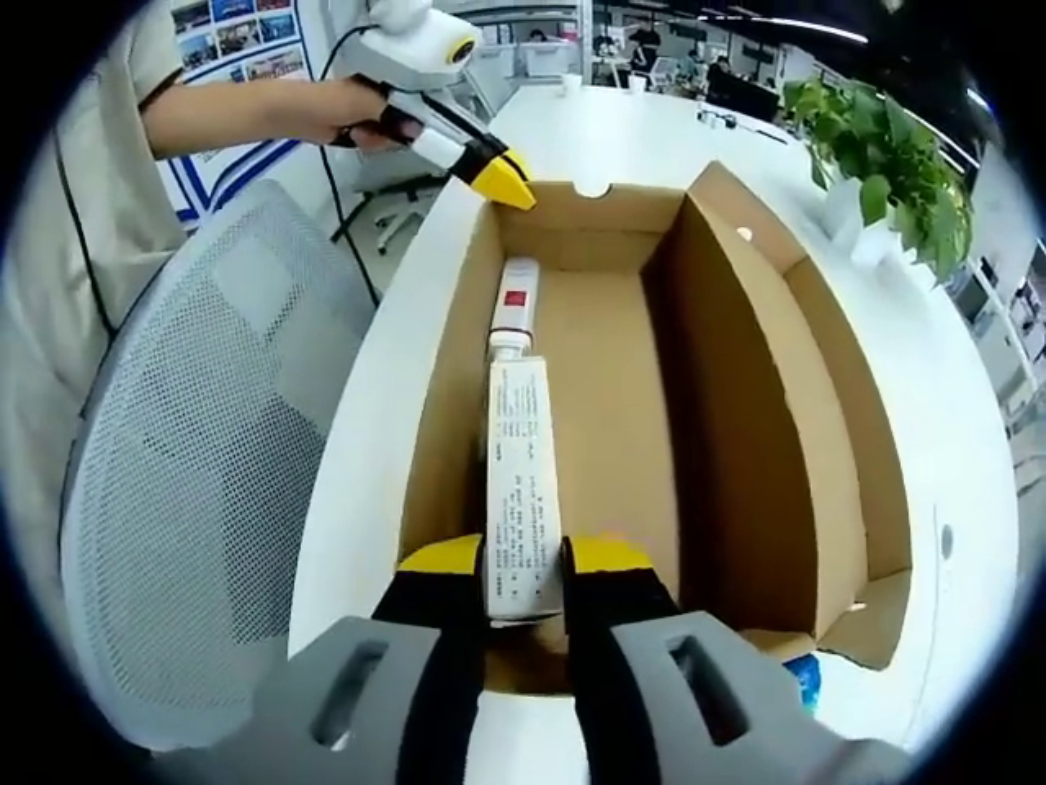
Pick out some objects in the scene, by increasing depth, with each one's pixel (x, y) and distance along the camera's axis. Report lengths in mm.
- brown cardboard box: [718, 411]; 176 mm
- white tube: [510, 334]; 220 mm

